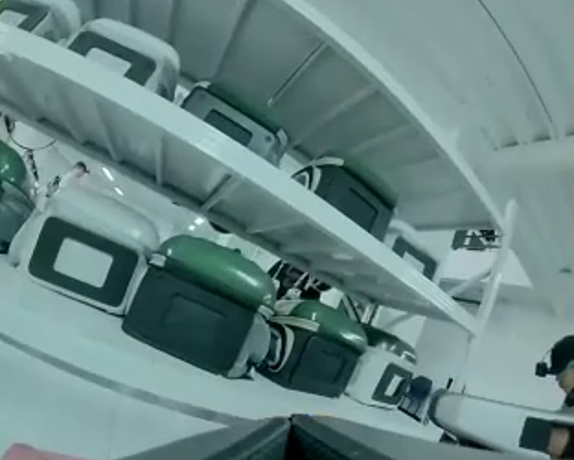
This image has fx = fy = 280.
What's the z-distance of point x=109, y=284 from the camera? In mm, please. Number only.
551

What's the z-distance of point x=449, y=300 from the camera? In mm, please. Number only.
740

What's the z-distance of point x=435, y=157 from the camera? In mm, please. Number only.
819

